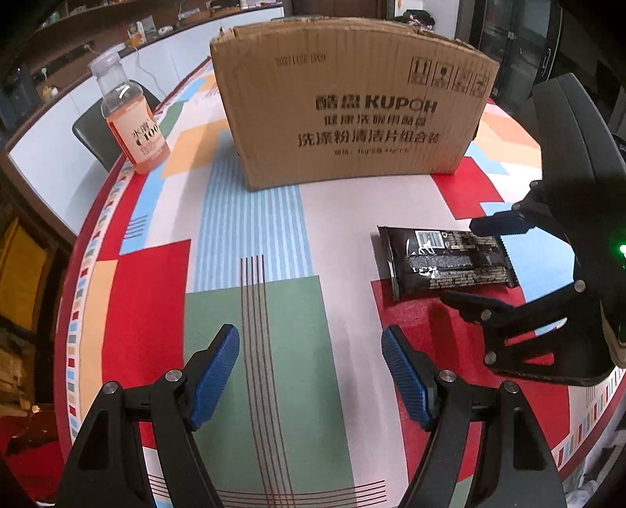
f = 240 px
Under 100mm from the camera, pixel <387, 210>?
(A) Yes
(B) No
B
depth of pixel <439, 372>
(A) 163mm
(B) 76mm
B
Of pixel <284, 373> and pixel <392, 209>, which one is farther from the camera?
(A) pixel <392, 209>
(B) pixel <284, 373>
A
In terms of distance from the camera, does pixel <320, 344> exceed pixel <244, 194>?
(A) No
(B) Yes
A
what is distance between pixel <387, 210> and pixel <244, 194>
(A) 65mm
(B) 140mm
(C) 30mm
B
